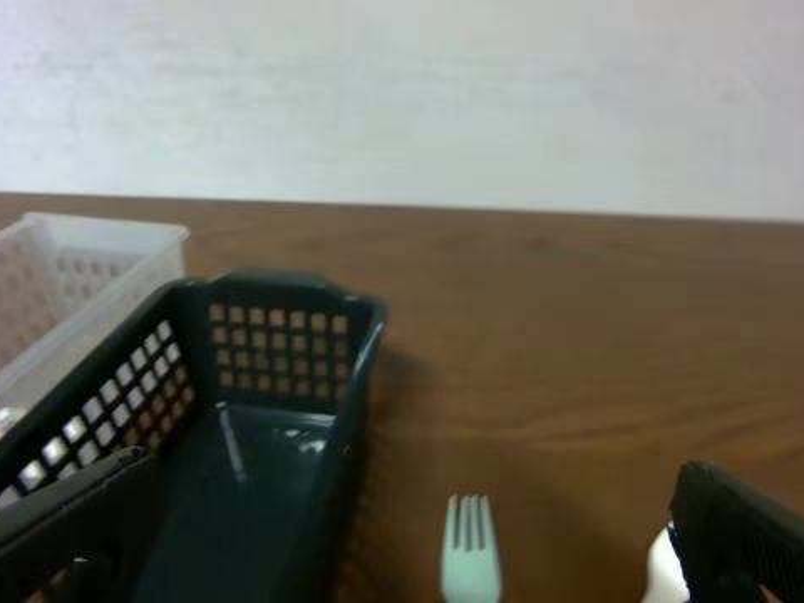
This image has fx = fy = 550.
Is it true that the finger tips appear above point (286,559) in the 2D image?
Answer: yes
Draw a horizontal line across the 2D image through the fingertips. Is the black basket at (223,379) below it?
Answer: no
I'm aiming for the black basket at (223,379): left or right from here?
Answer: left
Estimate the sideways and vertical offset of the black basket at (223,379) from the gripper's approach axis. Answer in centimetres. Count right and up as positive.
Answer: -11.8, -11.2
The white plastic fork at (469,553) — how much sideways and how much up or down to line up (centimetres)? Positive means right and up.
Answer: 2.6, -14.3
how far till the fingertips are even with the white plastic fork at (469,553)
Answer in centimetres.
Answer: 11.0
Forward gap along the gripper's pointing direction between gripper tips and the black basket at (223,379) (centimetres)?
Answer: 21.0
